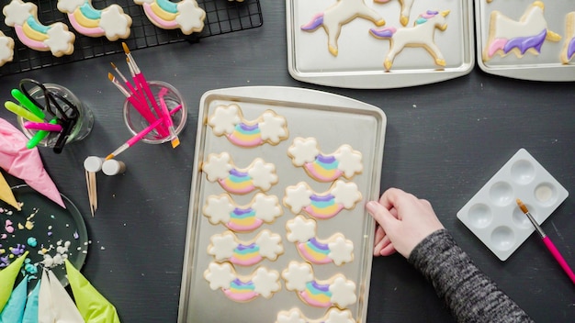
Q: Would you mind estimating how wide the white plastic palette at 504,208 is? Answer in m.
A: 0.088 m
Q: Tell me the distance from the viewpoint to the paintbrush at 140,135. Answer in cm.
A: 93.4 cm
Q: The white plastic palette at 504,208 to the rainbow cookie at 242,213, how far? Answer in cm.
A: 35.4 cm
